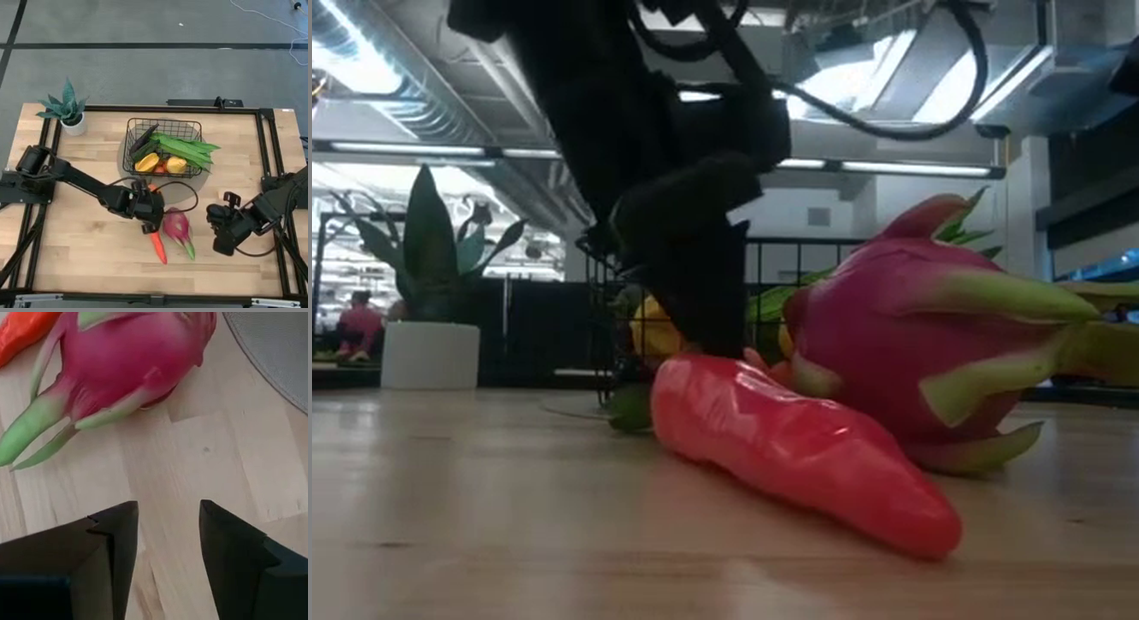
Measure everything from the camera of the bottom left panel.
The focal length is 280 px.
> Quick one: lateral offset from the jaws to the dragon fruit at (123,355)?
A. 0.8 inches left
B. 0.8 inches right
A. 0.8 inches left
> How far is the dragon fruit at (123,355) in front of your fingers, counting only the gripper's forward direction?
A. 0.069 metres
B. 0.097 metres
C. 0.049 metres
A. 0.069 metres
